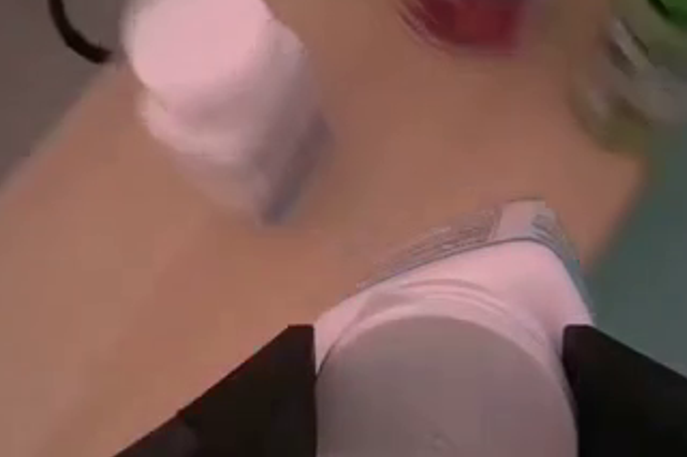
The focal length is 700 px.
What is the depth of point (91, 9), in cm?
139.1
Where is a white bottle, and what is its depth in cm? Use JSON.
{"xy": [217, 59], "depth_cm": 17.9}
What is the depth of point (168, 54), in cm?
18.1
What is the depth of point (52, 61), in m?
1.418
